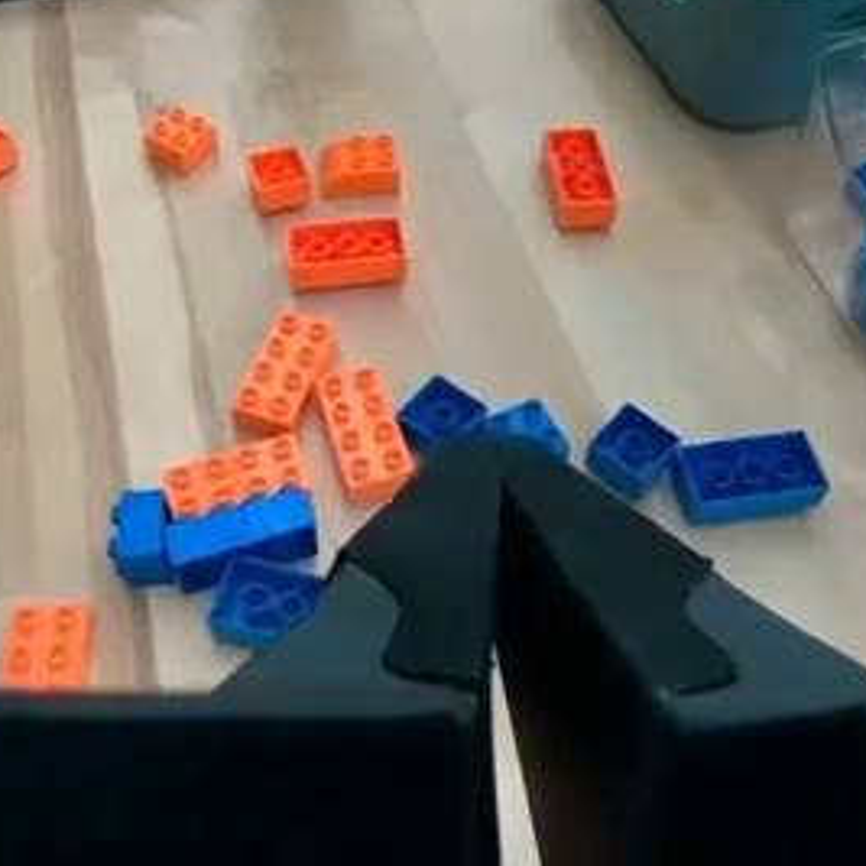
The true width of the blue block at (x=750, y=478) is 3.5 cm.
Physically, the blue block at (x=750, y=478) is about 6.8 cm in length.
